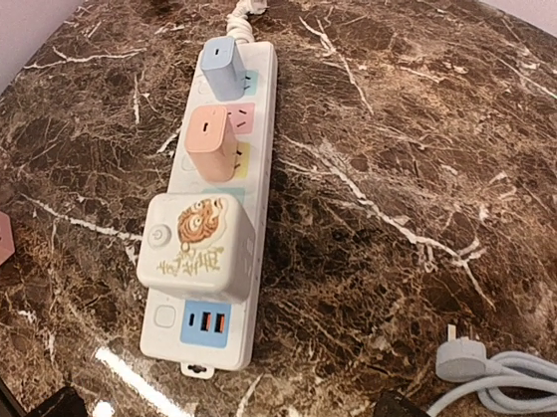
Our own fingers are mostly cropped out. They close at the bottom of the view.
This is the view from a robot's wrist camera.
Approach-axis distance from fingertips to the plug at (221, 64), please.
22.2 cm
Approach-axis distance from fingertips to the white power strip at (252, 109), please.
23.4 cm
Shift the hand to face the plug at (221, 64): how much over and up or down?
left by 0.7 cm, up by 10.7 cm
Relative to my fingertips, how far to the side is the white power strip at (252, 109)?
right by 1.9 cm
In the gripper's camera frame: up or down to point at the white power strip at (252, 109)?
up
